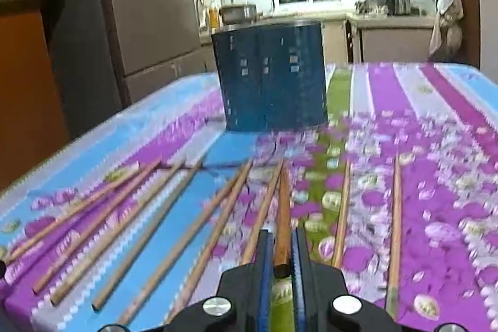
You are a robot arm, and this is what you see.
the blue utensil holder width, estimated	14.0 centimetres
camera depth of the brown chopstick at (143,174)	37.7 centimetres
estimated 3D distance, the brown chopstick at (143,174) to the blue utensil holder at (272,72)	20.2 centimetres
